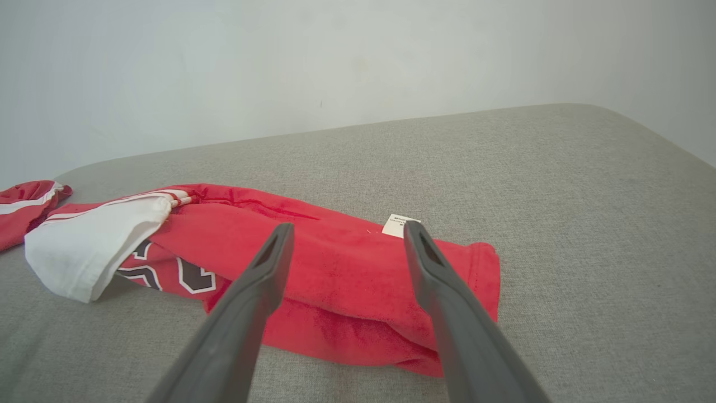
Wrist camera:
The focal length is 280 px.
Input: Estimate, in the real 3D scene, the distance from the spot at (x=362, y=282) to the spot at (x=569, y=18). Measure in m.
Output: 0.638
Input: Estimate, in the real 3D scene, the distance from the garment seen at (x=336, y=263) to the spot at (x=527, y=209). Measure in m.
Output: 0.183
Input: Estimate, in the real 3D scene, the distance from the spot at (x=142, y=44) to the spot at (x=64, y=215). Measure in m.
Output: 0.477
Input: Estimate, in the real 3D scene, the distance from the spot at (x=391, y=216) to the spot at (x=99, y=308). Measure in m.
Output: 0.270
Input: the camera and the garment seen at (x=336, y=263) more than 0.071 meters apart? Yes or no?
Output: Yes.
